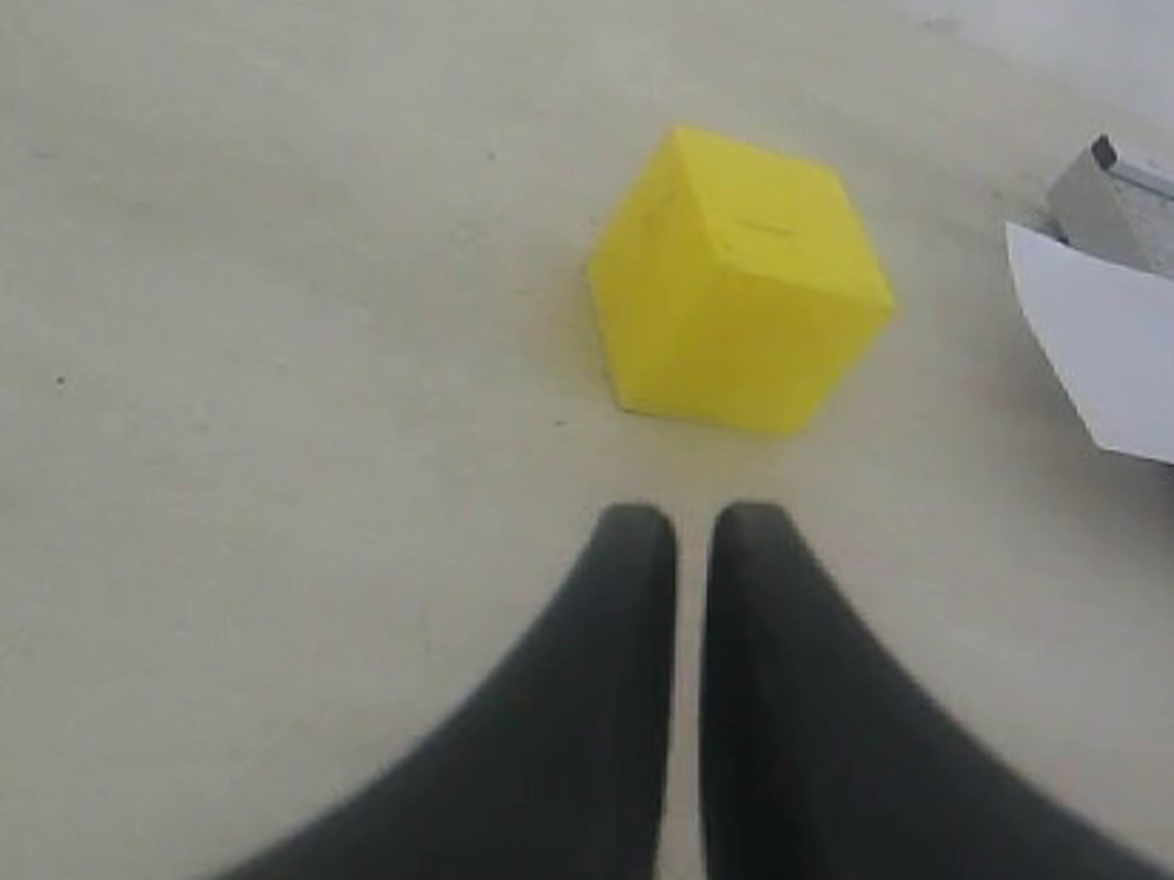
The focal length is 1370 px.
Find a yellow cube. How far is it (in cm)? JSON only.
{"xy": [736, 283], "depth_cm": 36.6}
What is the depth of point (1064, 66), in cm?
76.5
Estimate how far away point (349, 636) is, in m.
0.30
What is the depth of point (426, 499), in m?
0.34
